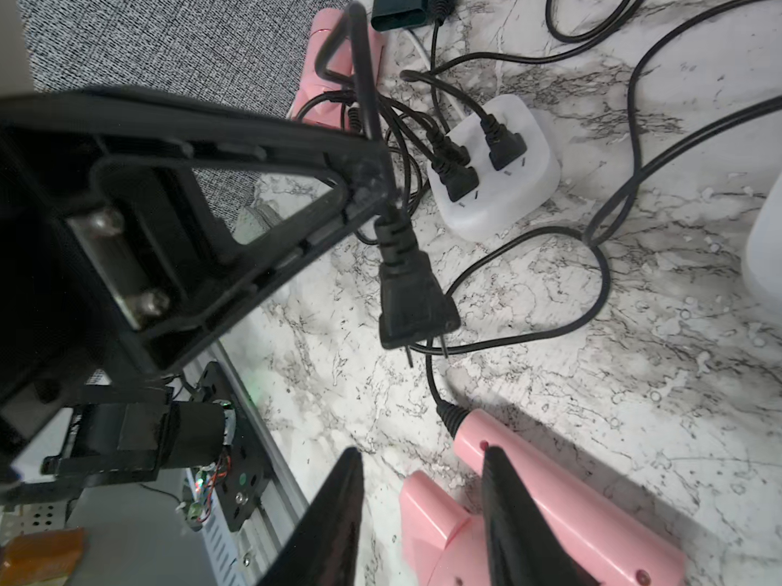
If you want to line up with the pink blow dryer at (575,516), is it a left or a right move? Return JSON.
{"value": "right"}
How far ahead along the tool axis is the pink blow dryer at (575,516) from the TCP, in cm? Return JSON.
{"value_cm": 5.2}
